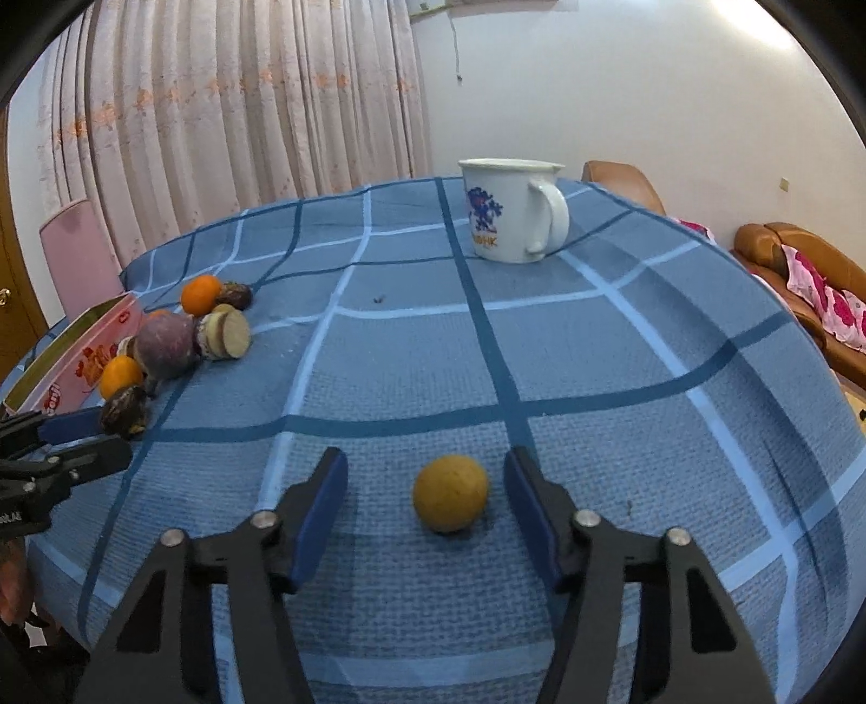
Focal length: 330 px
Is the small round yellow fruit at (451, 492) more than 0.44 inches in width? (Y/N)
Y.
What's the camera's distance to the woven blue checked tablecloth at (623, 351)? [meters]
From the lens, the woven blue checked tablecloth at (623, 351) is about 0.166 meters away.
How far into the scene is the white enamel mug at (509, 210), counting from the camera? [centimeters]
The white enamel mug at (509, 210) appears at a camera distance of 25.8 centimeters.
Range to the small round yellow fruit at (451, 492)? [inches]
The small round yellow fruit at (451, 492) sits 3.9 inches from the camera.
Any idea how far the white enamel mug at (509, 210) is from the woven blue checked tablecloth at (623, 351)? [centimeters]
The vector from the white enamel mug at (509, 210) to the woven blue checked tablecloth at (623, 351) has a length of 16.3 centimeters.
